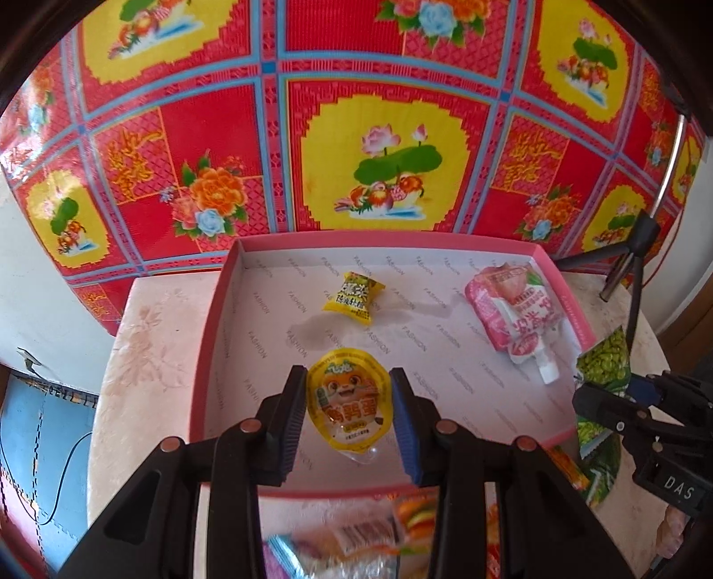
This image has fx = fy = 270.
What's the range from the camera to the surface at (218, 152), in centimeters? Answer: 14.2 cm
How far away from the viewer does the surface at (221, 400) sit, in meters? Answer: 0.145 m
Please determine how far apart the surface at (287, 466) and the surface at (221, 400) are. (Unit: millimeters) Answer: 95 mm
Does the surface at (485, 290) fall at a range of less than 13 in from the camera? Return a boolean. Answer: True
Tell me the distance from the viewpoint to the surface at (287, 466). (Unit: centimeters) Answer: 7.1 cm
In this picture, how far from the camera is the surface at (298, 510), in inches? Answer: 4.5 in
